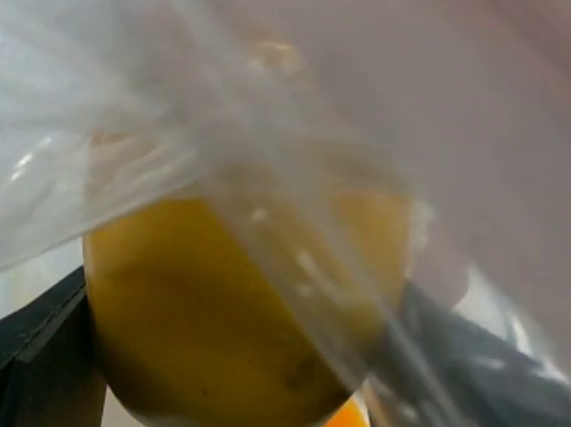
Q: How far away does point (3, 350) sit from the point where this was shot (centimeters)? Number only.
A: 8.8
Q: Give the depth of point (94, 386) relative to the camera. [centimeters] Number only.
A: 12.0
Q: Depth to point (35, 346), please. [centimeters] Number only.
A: 9.0
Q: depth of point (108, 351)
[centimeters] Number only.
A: 11.1
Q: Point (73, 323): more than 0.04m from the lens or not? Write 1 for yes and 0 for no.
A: 1
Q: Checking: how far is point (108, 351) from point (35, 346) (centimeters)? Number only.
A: 2.2
